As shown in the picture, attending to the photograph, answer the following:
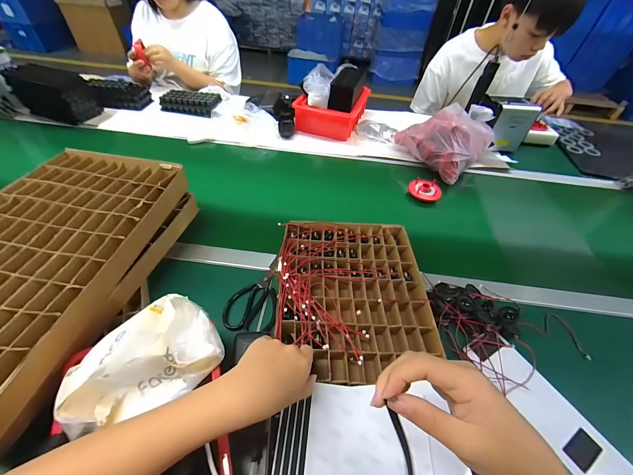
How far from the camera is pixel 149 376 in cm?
33.6

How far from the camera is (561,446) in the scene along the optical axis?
0.383 m

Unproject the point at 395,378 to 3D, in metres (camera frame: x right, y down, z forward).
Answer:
(0.058, 0.103, 0.201)

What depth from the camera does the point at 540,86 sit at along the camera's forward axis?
3.615 feet

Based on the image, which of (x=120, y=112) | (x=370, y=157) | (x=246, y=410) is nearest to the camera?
(x=246, y=410)

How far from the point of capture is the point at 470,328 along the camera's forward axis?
0.468 m

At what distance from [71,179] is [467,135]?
0.885 m

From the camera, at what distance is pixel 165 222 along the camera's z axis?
486 mm

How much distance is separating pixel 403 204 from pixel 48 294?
2.889 ft

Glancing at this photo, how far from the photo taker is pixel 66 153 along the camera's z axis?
0.531 m

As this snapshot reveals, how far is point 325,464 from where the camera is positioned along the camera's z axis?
1.050 ft

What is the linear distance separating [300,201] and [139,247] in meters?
0.675

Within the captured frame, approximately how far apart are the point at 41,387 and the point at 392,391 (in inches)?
15.04

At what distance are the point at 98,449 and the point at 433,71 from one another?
1.338 m

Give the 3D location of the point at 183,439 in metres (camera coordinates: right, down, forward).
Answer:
(-0.117, 0.177, 0.242)

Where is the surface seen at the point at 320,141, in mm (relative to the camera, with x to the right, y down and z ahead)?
(13, -312, 893)

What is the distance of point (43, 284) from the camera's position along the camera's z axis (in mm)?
347

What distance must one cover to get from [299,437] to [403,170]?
2.630 ft

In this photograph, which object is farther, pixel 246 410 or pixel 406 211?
pixel 406 211

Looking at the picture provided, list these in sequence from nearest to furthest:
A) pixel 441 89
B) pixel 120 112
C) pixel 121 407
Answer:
pixel 121 407 < pixel 120 112 < pixel 441 89

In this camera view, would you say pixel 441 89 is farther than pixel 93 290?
Yes

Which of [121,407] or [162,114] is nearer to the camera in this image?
[121,407]

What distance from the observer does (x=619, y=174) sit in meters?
0.838
